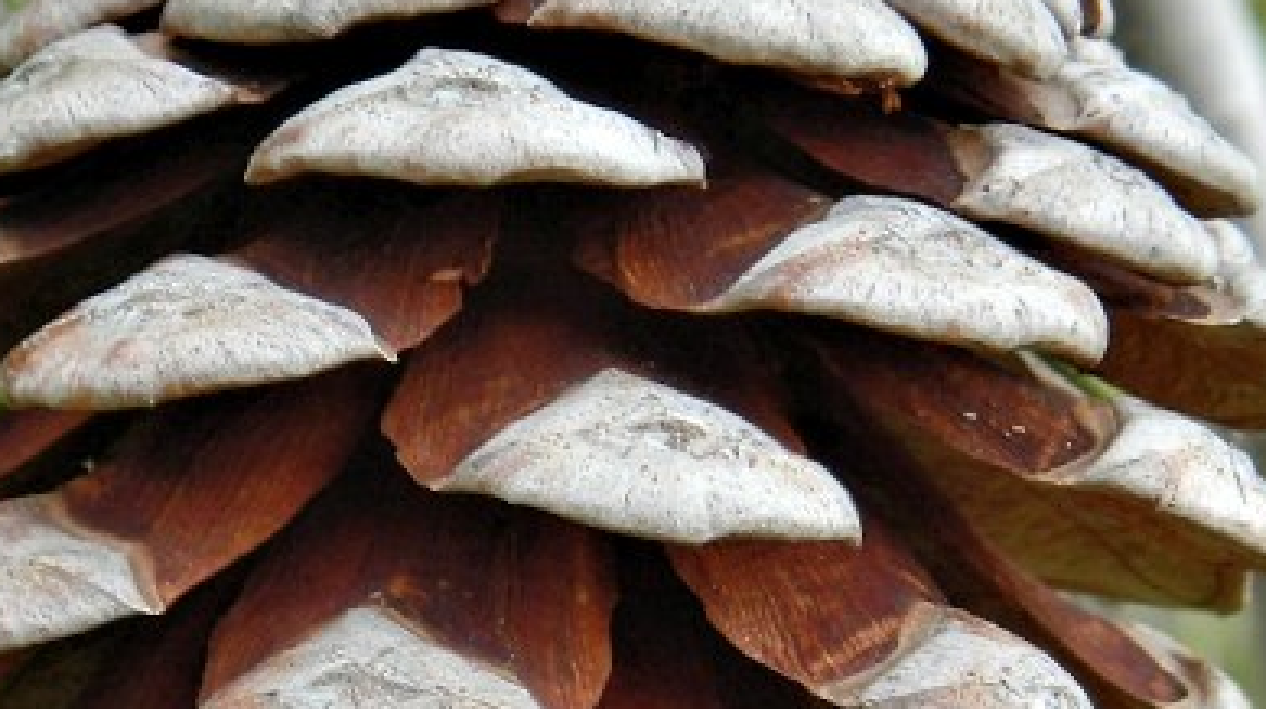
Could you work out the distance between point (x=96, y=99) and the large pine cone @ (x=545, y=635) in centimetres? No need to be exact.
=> 3
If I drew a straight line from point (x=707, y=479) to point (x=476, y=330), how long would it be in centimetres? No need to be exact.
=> 2
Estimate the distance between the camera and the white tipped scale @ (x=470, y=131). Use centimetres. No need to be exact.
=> 19
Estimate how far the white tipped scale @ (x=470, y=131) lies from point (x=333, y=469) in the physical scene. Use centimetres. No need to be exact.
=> 2
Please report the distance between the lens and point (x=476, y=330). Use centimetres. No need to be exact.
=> 20
